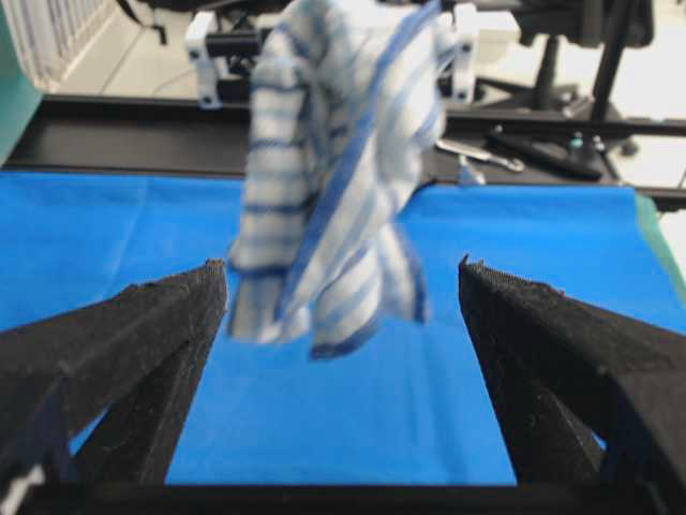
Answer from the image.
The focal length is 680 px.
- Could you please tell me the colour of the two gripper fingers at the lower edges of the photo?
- The gripper fingers are black.
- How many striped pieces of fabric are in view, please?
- Just one
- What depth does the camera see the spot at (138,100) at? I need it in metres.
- 0.89 m
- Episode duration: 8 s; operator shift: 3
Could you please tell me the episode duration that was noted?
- 8 seconds
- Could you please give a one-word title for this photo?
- Cloth
